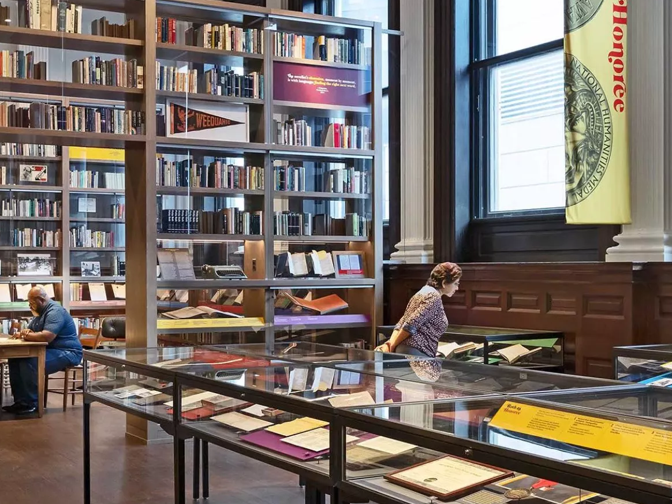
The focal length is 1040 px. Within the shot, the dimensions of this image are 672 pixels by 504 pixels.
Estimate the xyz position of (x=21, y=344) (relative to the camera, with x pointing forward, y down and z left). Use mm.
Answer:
(9485, 850, 2882)

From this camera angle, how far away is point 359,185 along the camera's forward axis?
9.20m

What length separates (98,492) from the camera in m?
6.21

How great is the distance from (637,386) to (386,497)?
101 cm

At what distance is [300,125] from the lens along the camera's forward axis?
29.4 ft

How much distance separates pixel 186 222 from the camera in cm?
829

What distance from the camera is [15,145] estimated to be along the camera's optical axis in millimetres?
11904

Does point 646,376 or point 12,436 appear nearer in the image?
point 646,376

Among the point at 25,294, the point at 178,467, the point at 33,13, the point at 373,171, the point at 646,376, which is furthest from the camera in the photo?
the point at 25,294

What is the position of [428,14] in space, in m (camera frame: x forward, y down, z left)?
(9.40, -2.17, -0.84)

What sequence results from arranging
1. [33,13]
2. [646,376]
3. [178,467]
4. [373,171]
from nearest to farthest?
[178,467]
[646,376]
[33,13]
[373,171]

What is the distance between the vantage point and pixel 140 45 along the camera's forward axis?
26.1 ft

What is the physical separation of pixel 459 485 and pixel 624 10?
4.82m

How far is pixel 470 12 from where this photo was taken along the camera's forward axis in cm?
920

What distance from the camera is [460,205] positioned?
363 inches

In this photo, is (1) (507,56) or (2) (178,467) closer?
(2) (178,467)

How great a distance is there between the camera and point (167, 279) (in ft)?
26.6

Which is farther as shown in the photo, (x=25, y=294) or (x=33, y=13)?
(x=25, y=294)

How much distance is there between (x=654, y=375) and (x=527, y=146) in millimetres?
3287

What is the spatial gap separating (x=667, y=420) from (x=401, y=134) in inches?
280

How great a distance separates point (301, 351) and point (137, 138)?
10.8 feet

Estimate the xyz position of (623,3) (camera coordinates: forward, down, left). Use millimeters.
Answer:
(6915, -1658, -1915)

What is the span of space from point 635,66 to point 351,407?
456 centimetres
